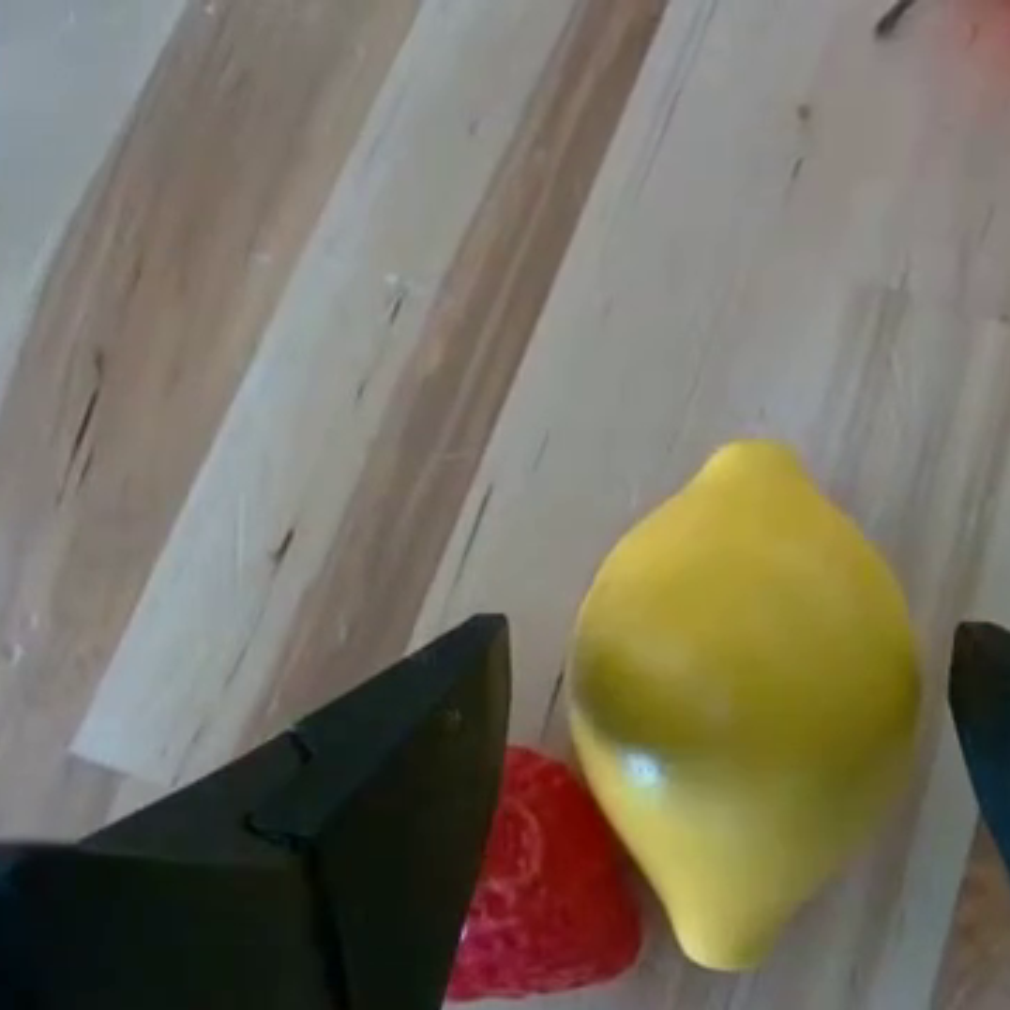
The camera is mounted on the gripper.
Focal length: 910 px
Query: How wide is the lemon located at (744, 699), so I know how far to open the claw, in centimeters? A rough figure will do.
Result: ~4 centimeters
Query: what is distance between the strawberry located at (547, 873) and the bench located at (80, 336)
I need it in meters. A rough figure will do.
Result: ~0.12 meters
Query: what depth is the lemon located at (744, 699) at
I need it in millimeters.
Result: ~96 millimeters
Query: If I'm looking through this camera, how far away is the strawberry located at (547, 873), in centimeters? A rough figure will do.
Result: ~10 centimeters
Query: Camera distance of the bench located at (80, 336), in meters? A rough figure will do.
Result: ~0.15 meters
